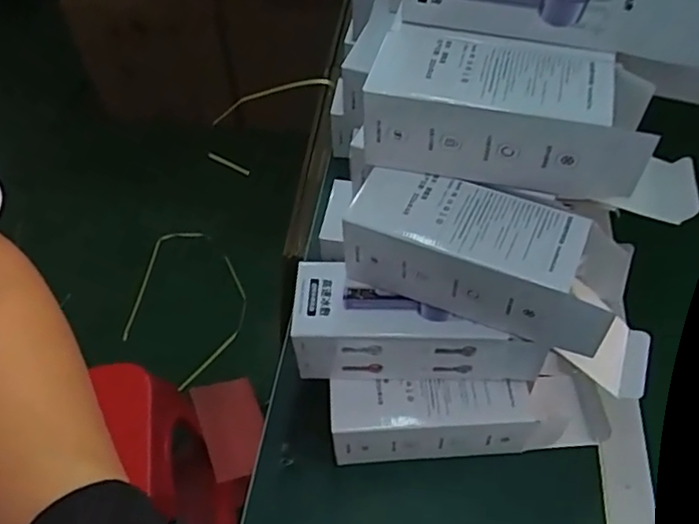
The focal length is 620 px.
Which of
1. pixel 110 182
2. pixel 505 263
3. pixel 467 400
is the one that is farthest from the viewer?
pixel 110 182

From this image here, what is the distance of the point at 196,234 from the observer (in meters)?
1.680

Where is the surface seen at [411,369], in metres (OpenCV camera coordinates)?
(0.050, 0.086, 0.497)

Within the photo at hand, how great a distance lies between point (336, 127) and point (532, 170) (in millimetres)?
366

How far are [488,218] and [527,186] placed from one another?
37 millimetres

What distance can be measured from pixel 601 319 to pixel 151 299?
161.4 centimetres

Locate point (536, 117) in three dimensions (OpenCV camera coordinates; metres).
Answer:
(0.119, -0.092, 0.396)

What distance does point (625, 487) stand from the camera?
515mm

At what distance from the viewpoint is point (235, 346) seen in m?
1.748

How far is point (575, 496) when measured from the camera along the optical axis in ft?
1.745

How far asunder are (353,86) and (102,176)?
1.904 meters

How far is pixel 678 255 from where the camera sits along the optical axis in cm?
65.8

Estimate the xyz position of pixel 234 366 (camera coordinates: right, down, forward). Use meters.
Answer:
(-0.326, 0.295, 1.751)

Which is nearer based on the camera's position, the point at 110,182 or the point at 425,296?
the point at 425,296

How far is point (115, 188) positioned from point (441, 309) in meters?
2.076

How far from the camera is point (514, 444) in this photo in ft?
1.712

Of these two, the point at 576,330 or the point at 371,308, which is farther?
the point at 371,308

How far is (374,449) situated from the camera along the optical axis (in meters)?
0.520

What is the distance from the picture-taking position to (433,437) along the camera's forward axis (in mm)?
506

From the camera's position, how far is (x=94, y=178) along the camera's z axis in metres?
2.211

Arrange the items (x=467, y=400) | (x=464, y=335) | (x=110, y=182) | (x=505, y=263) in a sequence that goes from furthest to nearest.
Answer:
(x=110, y=182)
(x=467, y=400)
(x=464, y=335)
(x=505, y=263)

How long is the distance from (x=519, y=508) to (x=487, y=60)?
0.375 metres

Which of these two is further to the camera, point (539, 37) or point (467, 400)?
point (467, 400)
